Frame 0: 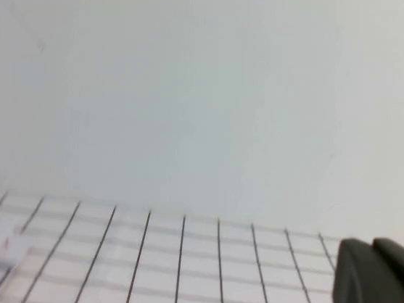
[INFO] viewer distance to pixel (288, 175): 23.5 inches
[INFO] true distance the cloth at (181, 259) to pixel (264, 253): 4.5 inches
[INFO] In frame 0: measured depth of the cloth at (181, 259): 20.5 inches
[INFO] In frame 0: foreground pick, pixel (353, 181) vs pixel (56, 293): pixel (56, 293)
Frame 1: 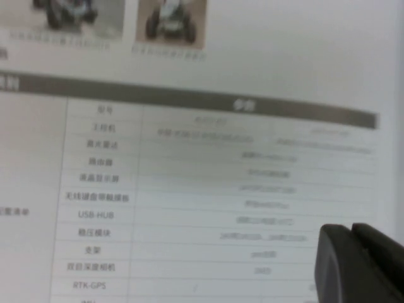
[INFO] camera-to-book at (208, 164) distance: 7.4 inches
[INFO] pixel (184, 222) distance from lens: 7.1 inches
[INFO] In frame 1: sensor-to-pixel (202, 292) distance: 7.0 inches
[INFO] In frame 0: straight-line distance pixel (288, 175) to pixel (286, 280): 5.6 inches
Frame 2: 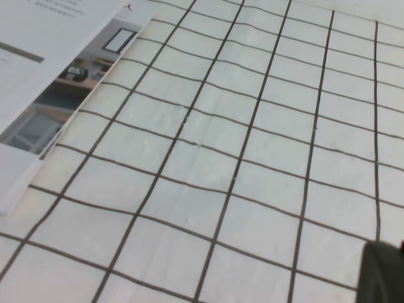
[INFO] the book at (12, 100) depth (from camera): 13.5 inches
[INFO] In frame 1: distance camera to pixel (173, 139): 7.3 inches
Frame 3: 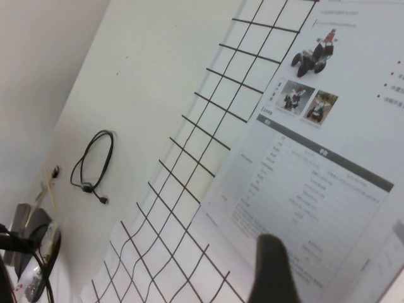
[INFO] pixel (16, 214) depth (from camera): 42.9 inches
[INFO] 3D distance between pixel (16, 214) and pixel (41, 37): 19.4 inches
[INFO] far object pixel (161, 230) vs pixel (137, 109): pixel (137, 109)
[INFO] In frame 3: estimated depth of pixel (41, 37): 38.7 inches
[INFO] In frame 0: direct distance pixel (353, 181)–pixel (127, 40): 13.7 inches
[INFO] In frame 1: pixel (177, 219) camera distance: 7.1 inches
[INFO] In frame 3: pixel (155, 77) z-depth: 28.0 inches
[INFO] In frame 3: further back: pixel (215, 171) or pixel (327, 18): pixel (215, 171)
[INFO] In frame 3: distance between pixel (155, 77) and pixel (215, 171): 11.7 inches
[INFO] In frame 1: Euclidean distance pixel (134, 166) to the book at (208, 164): 1.4 inches
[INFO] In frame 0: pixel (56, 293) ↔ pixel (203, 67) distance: 11.7 inches
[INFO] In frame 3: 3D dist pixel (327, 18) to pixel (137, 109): 15.8 inches
